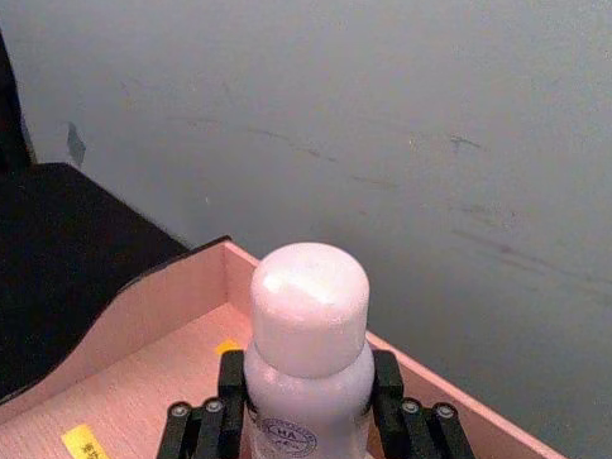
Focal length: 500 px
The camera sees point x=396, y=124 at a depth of 327 millimeters.
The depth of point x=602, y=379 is 297 millimeters.
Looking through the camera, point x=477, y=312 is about 341 millimeters away.
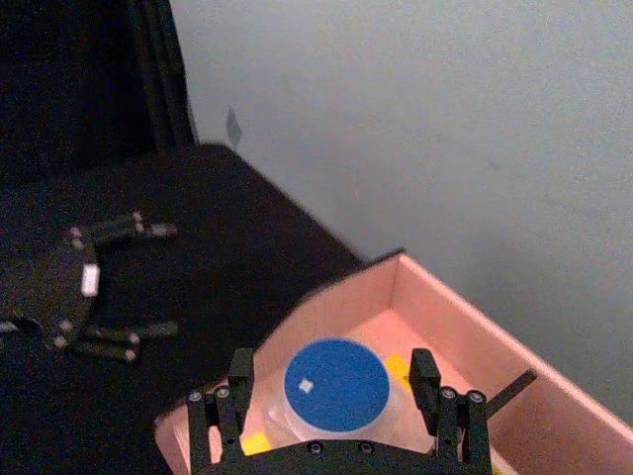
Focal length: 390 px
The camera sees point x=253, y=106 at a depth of 594 millimeters.
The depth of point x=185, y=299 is 430 millimeters.
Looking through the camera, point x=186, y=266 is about 472 millimeters away.
